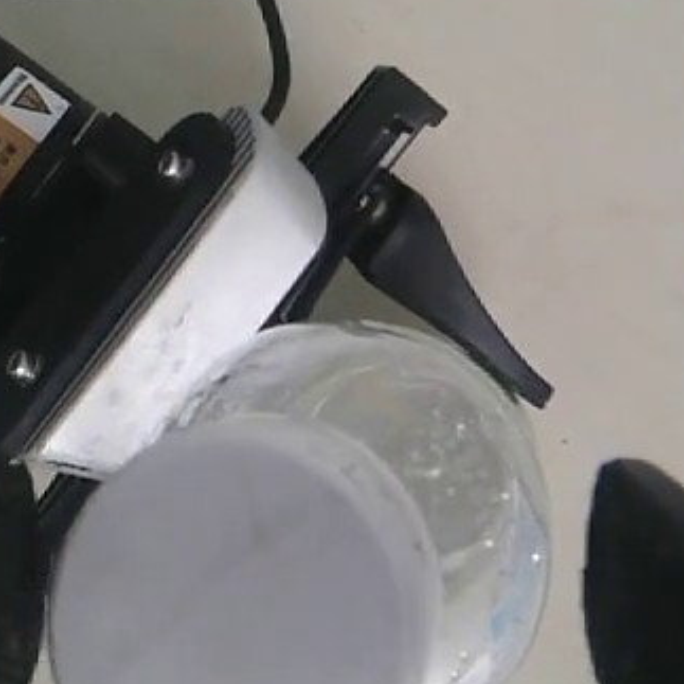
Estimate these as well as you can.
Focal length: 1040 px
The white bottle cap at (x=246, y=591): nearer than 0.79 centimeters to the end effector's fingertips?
No
